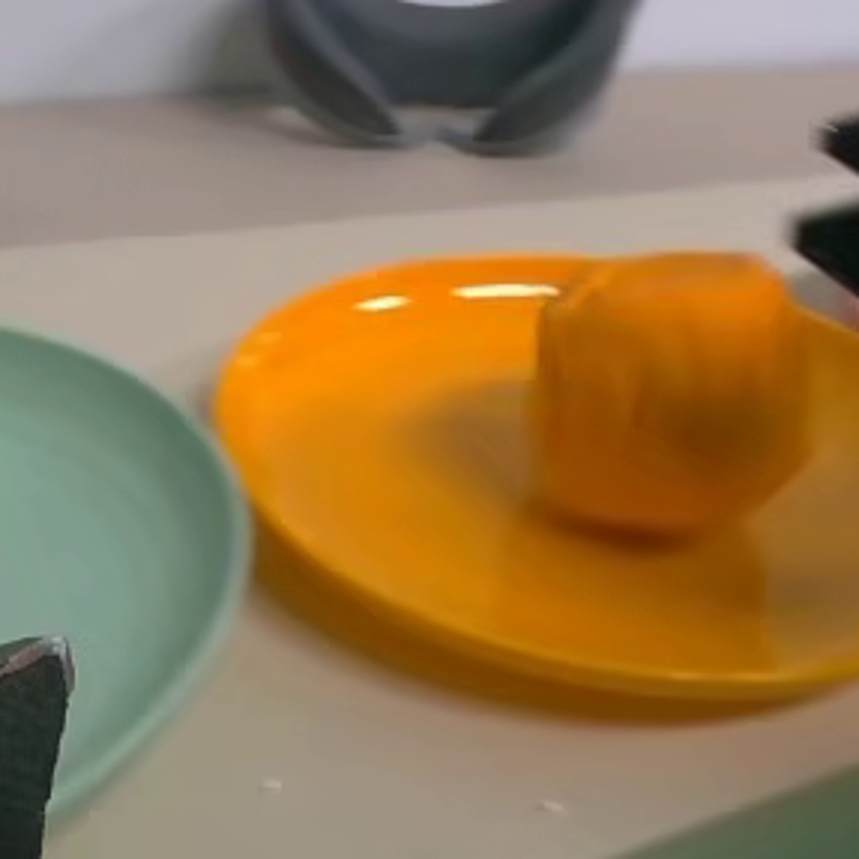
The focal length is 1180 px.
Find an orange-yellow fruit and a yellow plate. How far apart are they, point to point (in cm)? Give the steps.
Orange-yellow fruit: at (671, 390), depth ≈ 24.3 cm
Yellow plate: at (423, 498), depth ≈ 28.3 cm
Gap in the image plane ≈ 5.3 cm
Depth gap = 28.3 - 24.3 = 4.0 cm
Distance = √(gap in the image plane² + depth gap²) = √(5.3² + 4.0²) = 6.6 cm
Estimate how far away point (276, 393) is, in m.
0.308
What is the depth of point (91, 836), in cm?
19.8
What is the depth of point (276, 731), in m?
0.221
